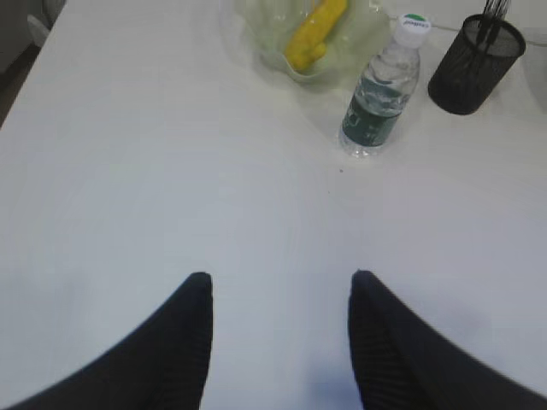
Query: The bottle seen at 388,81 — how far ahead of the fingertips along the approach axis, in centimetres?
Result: 34.2
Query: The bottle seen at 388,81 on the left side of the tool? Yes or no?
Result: no
